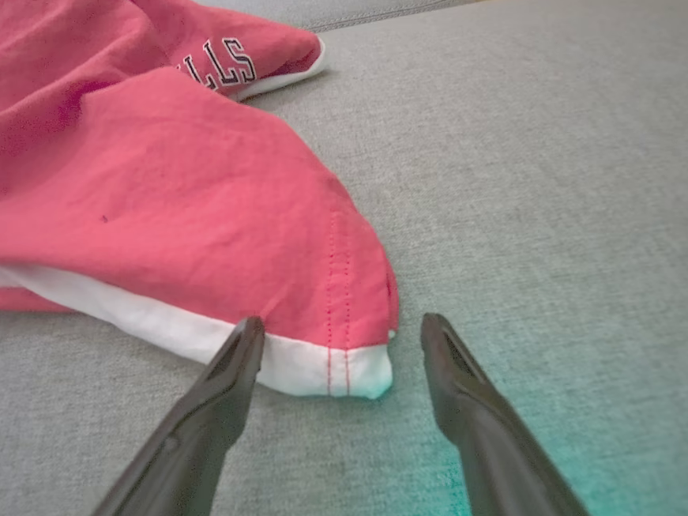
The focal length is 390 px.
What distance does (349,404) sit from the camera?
4.15 inches

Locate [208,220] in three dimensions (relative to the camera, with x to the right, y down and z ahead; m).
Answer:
(-0.041, -0.011, 0.120)

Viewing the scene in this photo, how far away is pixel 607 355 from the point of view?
106 mm

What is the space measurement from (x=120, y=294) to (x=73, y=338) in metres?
0.029

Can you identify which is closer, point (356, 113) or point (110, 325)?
point (110, 325)

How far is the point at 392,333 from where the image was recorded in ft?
0.376

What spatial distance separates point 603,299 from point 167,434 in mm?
123

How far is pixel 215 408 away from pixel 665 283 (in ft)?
0.439

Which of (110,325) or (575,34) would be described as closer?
(110,325)

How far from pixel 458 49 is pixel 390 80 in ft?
0.190

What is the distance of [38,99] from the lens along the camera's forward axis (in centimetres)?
15.3

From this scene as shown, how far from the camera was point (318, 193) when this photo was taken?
0.413 feet

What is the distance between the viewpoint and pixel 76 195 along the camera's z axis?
0.138 m

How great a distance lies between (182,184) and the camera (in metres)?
0.129

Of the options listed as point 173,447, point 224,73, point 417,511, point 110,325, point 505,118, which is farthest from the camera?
point 224,73

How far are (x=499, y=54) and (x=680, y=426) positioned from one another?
21.5 cm

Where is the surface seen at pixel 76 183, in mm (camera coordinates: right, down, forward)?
(-98, -27, 143)

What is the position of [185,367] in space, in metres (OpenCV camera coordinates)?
(-0.050, 0.034, 0.118)

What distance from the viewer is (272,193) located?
0.125m

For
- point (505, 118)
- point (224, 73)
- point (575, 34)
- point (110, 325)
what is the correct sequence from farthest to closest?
point (575, 34) → point (224, 73) → point (505, 118) → point (110, 325)

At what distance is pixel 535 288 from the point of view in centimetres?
12.3

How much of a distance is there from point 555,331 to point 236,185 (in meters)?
0.107
